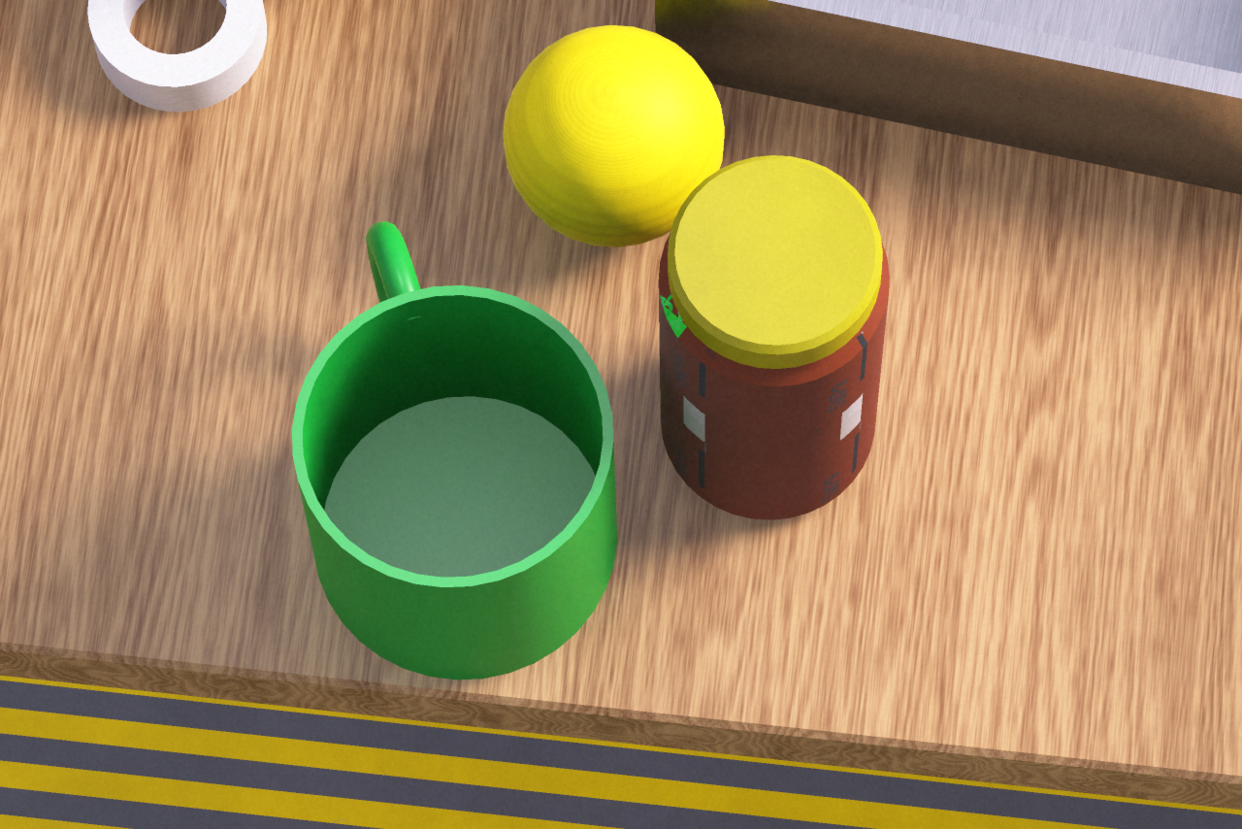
### From where this photo was taken, how far away is the mug at (456, 475)? Answer in m.
1.52 metres

### dist the spot at (166, 86) to the ball at (611, 134)? Answer in m.
0.15 metres

### Looking at this photo, what's the depth of the spot at (1169, 543)? Answer in m.
1.51 metres

### How far off is the spot at (166, 86) from whoever took this picture? Answer in m.
1.55 metres

### Distance of the jar at (771, 337) relative to the mug at (456, 475)? Answer in m.
0.16 metres

### Distance, the spot at (496, 665) to the spot at (1226, 414)? Answer in m.
0.23 metres

